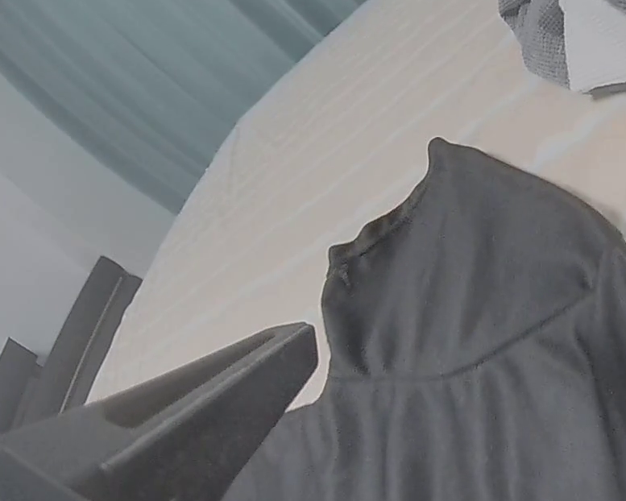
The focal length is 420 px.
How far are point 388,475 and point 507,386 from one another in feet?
0.239

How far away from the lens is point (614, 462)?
0.364ft

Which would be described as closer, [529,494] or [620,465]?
[620,465]

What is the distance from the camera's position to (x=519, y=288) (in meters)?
0.172

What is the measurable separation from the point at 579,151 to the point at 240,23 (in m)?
1.647

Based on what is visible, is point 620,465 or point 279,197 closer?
point 620,465

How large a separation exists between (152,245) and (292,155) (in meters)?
2.155

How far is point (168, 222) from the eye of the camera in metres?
2.682

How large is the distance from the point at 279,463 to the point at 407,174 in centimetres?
22.4

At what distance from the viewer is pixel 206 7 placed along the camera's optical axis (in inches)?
60.62

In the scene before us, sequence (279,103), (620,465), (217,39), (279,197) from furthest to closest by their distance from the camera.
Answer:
(217,39) > (279,103) > (279,197) > (620,465)

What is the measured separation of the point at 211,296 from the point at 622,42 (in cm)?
55.9

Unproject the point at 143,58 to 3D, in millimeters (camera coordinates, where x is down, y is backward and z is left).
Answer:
(-788, -1837, 818)

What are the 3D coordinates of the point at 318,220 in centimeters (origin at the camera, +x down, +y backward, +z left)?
(-2.9, -42.7, -0.5)

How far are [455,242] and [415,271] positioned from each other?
0.117ft

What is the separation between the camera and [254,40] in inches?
62.45

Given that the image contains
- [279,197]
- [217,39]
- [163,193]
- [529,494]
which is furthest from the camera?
[163,193]

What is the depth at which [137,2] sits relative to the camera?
1.621 metres

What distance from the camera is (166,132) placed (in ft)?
7.115

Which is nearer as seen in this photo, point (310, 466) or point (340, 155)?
point (310, 466)

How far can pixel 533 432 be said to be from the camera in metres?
0.143

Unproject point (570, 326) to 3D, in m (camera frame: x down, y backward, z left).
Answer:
(0.035, -0.144, -0.094)

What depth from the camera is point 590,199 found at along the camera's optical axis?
16.5cm
